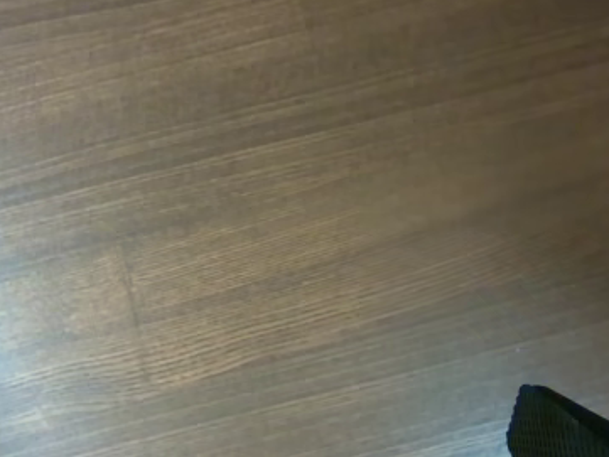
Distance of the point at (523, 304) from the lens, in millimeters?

392 mm.

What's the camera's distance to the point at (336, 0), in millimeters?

394 mm.

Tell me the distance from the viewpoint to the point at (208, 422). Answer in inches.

14.2 in.

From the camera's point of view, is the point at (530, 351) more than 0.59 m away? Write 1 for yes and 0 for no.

0

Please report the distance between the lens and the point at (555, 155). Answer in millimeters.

404 mm.

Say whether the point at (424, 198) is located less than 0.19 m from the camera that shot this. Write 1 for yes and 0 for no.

0

